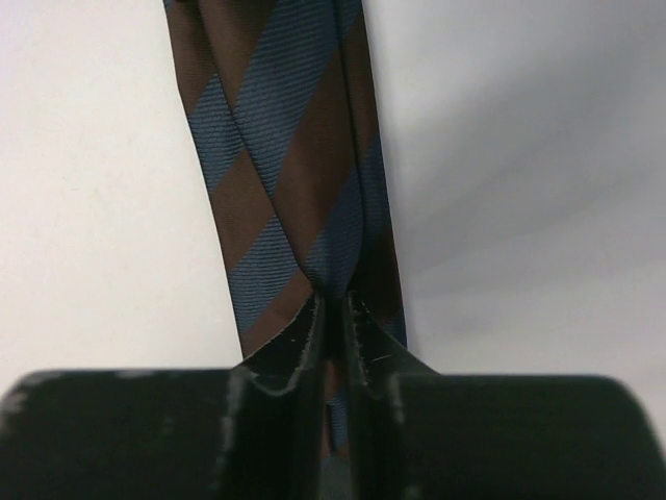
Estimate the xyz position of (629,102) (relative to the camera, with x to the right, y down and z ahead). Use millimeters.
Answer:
(84, -43, 116)

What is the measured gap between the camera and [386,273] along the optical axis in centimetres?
13.9

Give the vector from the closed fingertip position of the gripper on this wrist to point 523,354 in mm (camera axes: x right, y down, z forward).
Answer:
(70, 21, 1)

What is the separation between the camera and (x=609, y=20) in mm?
110

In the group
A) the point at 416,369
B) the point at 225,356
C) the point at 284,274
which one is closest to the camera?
the point at 416,369

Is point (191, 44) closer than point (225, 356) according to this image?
Yes

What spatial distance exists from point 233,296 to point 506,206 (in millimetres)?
102

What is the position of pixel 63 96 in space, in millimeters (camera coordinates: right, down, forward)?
(-95, -54, 139)

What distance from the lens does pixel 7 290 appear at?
175mm

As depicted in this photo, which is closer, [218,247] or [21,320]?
[218,247]

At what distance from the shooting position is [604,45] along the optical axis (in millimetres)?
112

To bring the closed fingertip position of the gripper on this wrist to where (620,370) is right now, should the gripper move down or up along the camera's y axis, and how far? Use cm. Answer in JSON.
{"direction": "down", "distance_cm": 2.6}

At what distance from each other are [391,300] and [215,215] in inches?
2.70

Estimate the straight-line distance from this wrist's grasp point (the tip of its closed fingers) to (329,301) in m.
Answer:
0.02

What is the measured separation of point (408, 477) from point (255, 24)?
11.6 cm

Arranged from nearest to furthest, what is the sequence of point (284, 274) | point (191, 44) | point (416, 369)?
1. point (416, 369)
2. point (191, 44)
3. point (284, 274)

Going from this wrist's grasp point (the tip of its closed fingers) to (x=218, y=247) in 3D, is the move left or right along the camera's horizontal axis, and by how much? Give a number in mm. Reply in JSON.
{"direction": "left", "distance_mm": 44}

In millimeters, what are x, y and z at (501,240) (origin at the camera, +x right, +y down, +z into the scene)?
(55, -4, 136)

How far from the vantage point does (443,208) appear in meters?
0.14

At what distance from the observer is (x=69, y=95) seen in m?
0.14

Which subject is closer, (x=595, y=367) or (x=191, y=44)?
(x=191, y=44)

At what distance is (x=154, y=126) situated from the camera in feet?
0.46

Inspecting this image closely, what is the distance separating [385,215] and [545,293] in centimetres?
6.3

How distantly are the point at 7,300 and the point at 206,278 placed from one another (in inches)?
3.82

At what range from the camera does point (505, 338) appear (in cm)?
14.9

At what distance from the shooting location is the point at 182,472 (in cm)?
3.0

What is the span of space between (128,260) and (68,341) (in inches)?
2.22
